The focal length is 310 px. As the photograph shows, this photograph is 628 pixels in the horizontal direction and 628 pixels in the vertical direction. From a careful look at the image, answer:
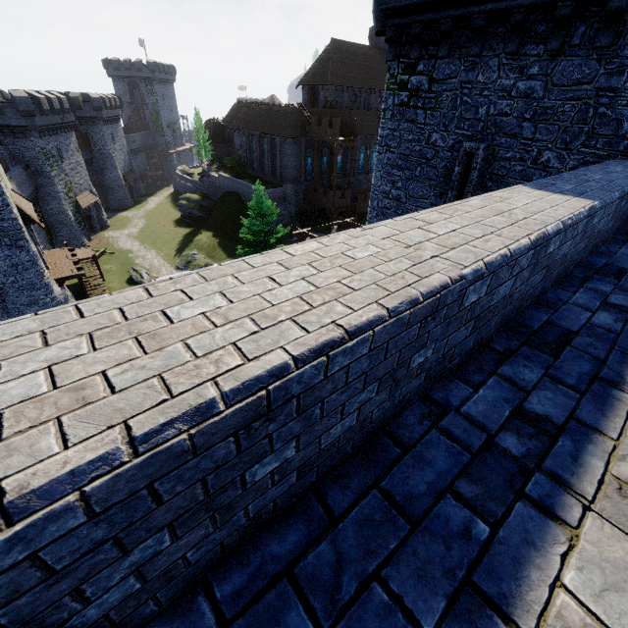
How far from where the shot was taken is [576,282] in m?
4.19

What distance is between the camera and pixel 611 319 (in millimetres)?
3438

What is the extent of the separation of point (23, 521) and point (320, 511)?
132cm

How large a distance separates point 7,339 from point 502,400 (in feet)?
9.59

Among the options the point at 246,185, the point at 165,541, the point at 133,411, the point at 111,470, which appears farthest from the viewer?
the point at 246,185

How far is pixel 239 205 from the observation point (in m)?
46.0

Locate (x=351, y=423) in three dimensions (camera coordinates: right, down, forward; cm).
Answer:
(21, 60, 173)

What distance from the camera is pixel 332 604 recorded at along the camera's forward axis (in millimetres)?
1379

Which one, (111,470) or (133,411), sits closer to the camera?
(111,470)

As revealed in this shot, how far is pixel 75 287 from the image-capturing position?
32938 millimetres

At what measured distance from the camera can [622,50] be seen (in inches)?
274

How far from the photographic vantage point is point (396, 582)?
4.78ft

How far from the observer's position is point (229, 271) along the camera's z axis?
1.75m

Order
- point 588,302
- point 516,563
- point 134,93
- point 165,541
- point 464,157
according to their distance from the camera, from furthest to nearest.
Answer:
point 134,93
point 464,157
point 588,302
point 516,563
point 165,541

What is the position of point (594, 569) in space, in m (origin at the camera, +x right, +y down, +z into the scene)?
(1.36, 1.24, 1.52)

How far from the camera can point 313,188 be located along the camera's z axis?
1706 inches

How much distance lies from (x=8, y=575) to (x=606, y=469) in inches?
113

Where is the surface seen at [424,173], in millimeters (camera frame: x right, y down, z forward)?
(3985, -5083, 11336)

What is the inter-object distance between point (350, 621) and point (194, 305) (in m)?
1.52

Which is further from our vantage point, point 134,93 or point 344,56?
point 134,93

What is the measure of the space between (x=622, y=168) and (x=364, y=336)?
25.7ft

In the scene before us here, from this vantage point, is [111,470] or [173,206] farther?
[173,206]

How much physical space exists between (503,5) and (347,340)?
11232 millimetres
